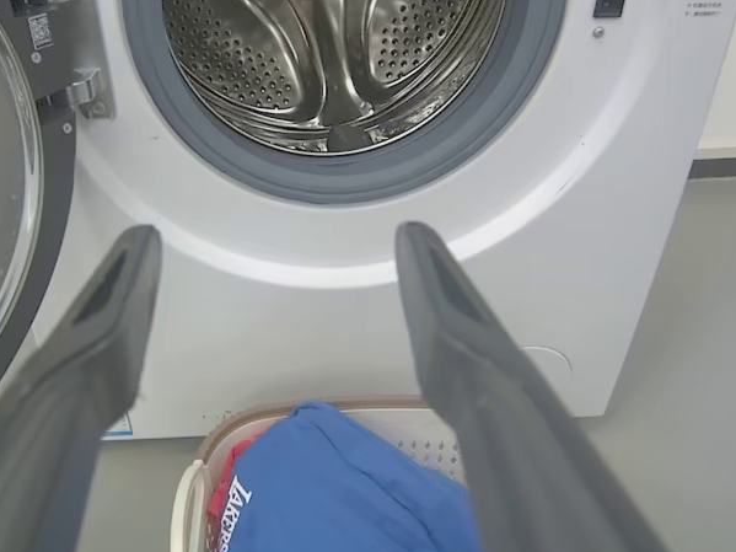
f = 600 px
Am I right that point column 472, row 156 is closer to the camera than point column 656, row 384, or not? yes
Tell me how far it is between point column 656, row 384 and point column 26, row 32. approx 31.4 inches
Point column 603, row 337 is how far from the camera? It's about 25.8 inches away.
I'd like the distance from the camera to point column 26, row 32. 13.6 inches.
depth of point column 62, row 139 Looks like 15.8 inches.
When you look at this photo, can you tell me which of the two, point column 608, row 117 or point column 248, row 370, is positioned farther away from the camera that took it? Farther: point column 248, row 370
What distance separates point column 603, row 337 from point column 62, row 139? My estimate is 21.5 inches.
